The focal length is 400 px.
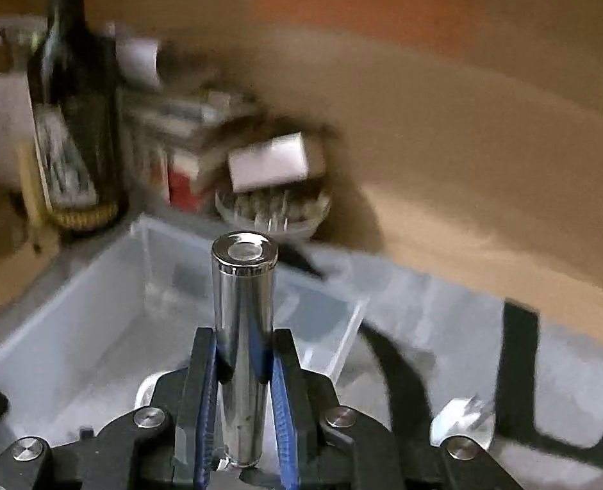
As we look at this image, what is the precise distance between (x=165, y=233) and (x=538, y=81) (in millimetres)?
327

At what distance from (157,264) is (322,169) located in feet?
0.611

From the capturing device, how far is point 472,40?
0.925 feet

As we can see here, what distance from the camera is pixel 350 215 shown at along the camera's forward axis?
0.416 meters

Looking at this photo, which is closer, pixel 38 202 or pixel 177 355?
pixel 177 355

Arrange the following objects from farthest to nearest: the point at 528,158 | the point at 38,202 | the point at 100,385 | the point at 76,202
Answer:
the point at 38,202 → the point at 528,158 → the point at 76,202 → the point at 100,385

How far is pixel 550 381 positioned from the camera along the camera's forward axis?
28.1 cm

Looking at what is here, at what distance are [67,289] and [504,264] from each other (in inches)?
15.23

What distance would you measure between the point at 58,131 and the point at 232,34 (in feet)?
0.671

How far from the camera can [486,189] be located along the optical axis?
345mm

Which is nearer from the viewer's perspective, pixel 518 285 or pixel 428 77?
pixel 428 77

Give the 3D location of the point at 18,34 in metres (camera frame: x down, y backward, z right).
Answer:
(-0.208, -0.268, -0.263)

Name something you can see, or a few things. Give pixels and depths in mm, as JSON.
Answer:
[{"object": "shiny metal cylinder", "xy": [242, 326], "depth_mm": 101}, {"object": "bin", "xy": [96, 326], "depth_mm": 233}]

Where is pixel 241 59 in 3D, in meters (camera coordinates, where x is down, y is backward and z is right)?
(-0.189, -0.369, -0.055)

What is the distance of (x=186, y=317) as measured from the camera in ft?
0.939

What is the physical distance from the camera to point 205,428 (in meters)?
0.076

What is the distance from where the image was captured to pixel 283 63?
14.08 inches

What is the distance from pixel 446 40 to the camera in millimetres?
291
